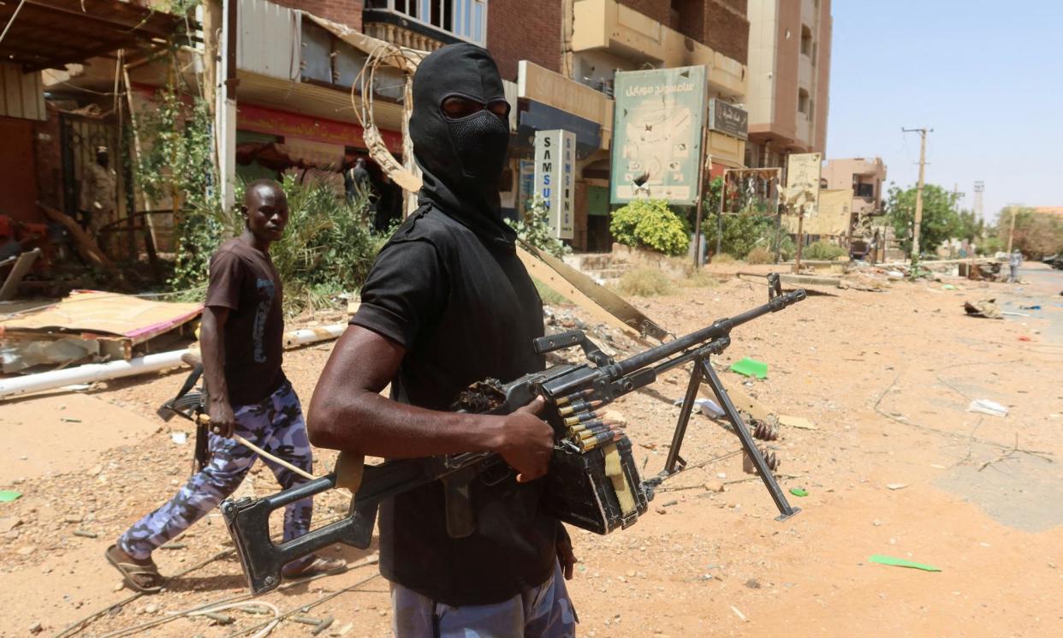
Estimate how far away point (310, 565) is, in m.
3.562
